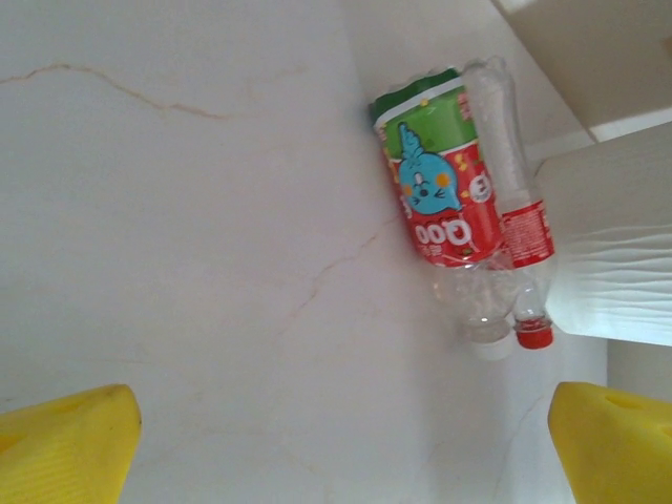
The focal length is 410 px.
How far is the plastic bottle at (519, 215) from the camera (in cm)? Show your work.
Physical size ~ 23.5 cm
Edge pixels: (487, 61), (546, 345)
Size in pixels = sqrt((546 - 487)**2 + (345 - 61)**2) = 290 px
Distance from the camera = focal length * physical size / size in pixels = 410 * 23.5 / 290 = 33.2 cm
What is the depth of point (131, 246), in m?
0.176
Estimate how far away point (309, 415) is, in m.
0.231
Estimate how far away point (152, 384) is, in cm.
17.7
